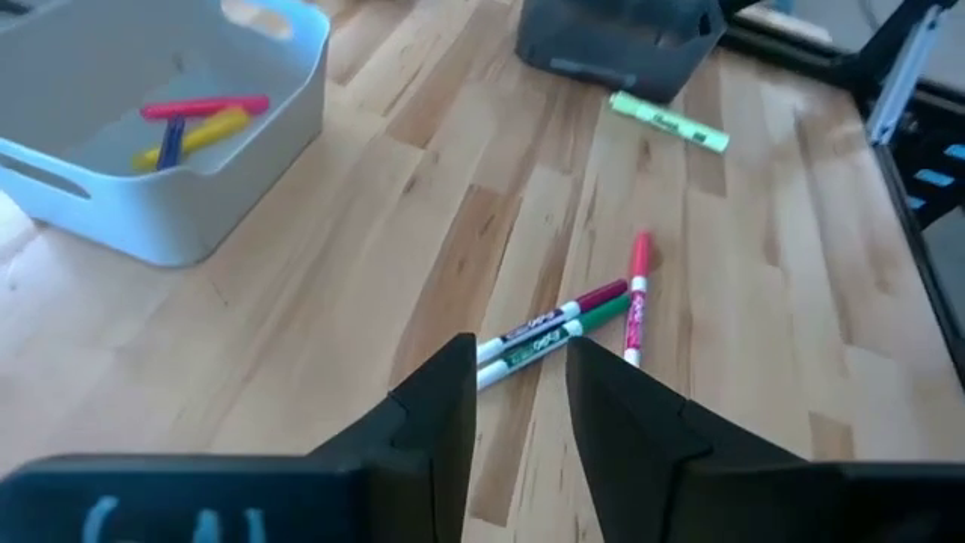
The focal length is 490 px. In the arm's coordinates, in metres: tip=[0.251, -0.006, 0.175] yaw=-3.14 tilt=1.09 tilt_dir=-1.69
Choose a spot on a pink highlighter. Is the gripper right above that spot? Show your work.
Pink highlighter: pixel (202, 106)
Spot straight below the gripper: below the image
Offset right in the image ≈ -0.196 m
Offset up in the image ≈ 0.276 m
Image right, in the arm's axes = (cos(yaw), sin(yaw)) = (cos(-3.14), sin(-3.14)) = (-1.000, -0.002)
Image up, in the arm's axes = (-sin(yaw), cos(yaw)) = (0.002, -1.000)
Move = offset right * image right + offset up * image up = -0.196 * (-1.000, -0.002) + 0.276 * (0.002, -1.000) = (0.197, -0.276) m
Goal = tip + move = (0.251, -0.006) + (0.197, -0.276) = (0.448, -0.282) m
Length of the move = sqrt(0.197^2 + (-0.276)^2) = 0.339 m
Lined up (within 0.02 m)? 0.339 >= 0.02, so no
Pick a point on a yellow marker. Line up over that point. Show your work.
Yellow marker: pixel (229, 119)
Spot straight below the gripper: below the image
Offset right in the image ≈ -0.173 m
Offset up in the image ≈ 0.265 m
Image right, in the arm's axes = (cos(yaw), sin(yaw)) = (cos(-3.14), sin(-3.14)) = (-1.000, -0.002)
Image up, in the arm's axes = (-sin(yaw), cos(yaw)) = (0.002, -1.000)
Move = offset right * image right + offset up * image up = -0.173 * (-1.000, -0.002) + 0.265 * (0.002, -1.000) = (0.174, -0.265) m
Goal = tip + move = (0.251, -0.006) + (0.174, -0.265) = (0.425, -0.271) m
Length of the move = sqrt(0.174^2 + (-0.265)^2) = 0.317 m
Lined up before the move (within 0.02 m)? 0.317 >= 0.02, so no
